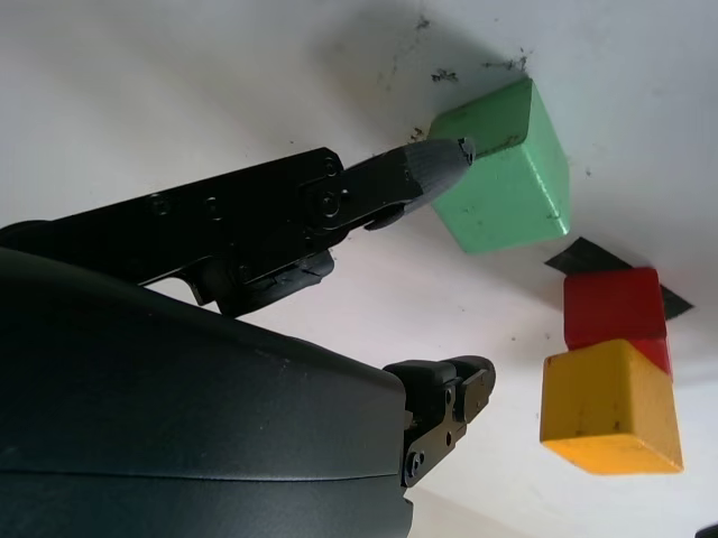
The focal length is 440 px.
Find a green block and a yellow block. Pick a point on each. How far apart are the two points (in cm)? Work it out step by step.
Green block: pixel (509, 202), depth: about 17.8 cm
Yellow block: pixel (609, 420), depth: about 19.7 cm
Offset across the image: about 10.9 cm
Depth offset = 19.7 - 17.8 = 1.9 cm
Distance = sqrt(offset across the image^2 + depth offset^2) = sqrt(10.9^2 + 1.9^2) = 11.1 cm
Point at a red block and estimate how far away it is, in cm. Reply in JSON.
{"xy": [609, 305], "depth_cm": 23.9}
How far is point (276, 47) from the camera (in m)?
0.206
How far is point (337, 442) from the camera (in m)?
0.079
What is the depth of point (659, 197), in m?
0.212
